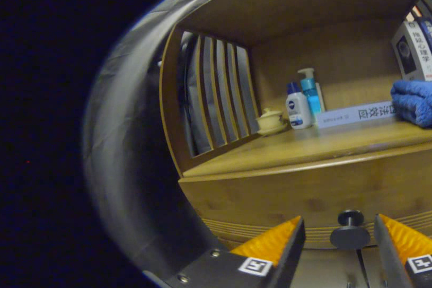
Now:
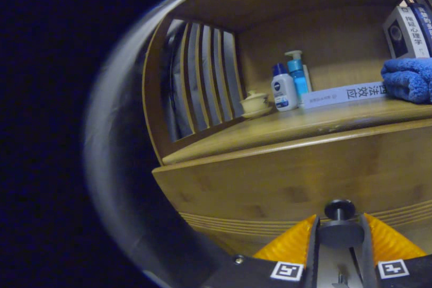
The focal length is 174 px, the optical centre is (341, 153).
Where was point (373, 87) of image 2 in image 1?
[383, 107]
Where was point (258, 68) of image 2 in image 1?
[272, 84]
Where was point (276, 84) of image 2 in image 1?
[291, 102]
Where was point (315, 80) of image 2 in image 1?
[328, 98]
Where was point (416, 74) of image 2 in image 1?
[422, 100]
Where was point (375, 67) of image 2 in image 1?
[385, 85]
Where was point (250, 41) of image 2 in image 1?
[263, 57]
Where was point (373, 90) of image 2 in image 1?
[383, 110]
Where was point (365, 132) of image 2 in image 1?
[374, 160]
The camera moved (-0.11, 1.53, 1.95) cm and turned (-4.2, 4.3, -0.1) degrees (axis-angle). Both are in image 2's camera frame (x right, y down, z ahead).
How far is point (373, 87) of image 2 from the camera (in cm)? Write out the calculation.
In image 1: (383, 107)
Lens distortion: too large to triangulate
Depth by eye ≈ 31.7 cm
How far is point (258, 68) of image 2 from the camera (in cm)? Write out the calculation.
In image 1: (272, 84)
Lens distortion: too large to triangulate
Depth by eye ≈ 44.5 cm
